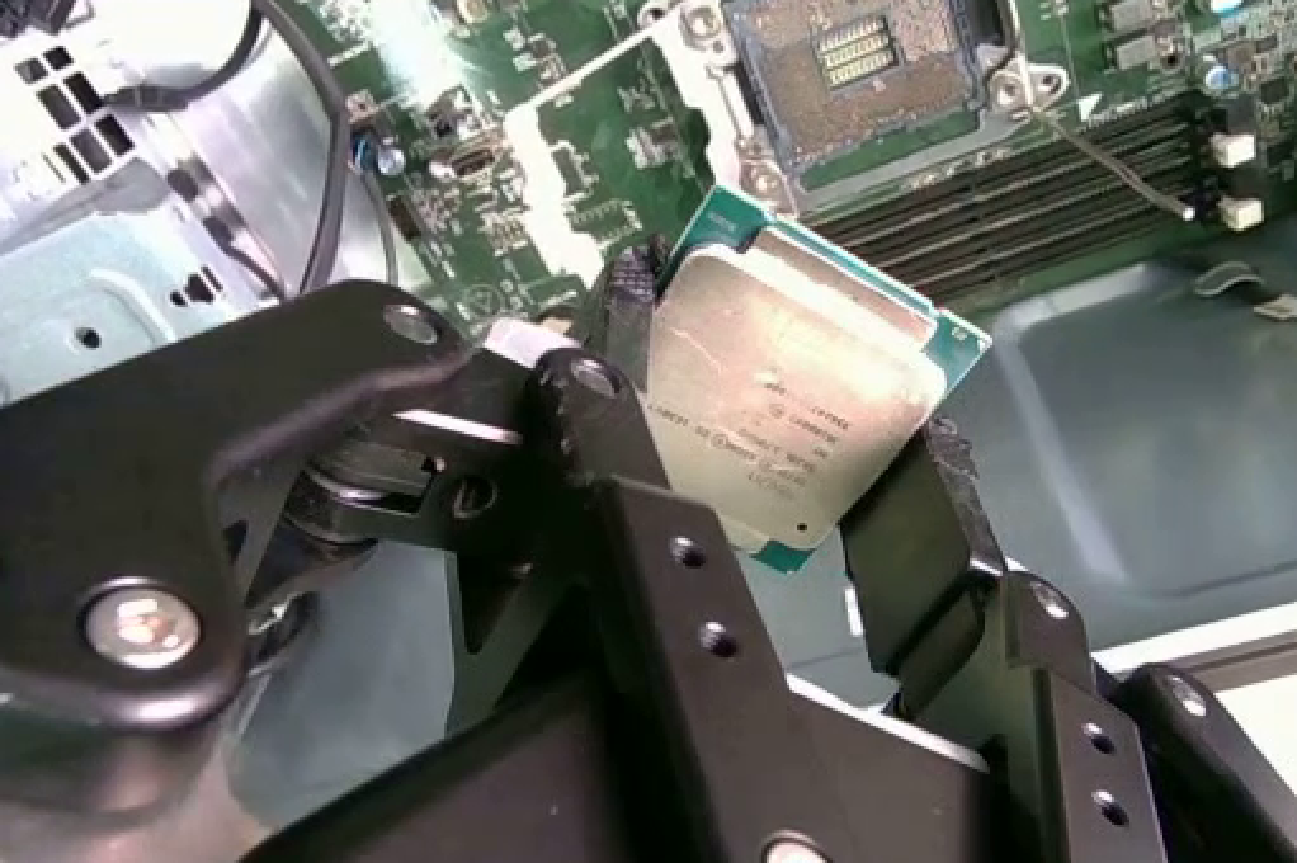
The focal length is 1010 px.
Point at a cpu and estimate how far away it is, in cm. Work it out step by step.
Pixel: (785, 412)
Edges: (660, 270), (888, 464)
Size in the image = √((888 − 660)² + (464 − 270)²) = 299 px
Real size ≈ 4.4 cm
Distance from the camera = focal length × real size ÷ size in the image = 1010 × 4.4 ÷ 299 = 14.9 cm
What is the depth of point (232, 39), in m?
0.285
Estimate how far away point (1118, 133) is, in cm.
28.1
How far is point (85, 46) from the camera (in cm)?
28.4
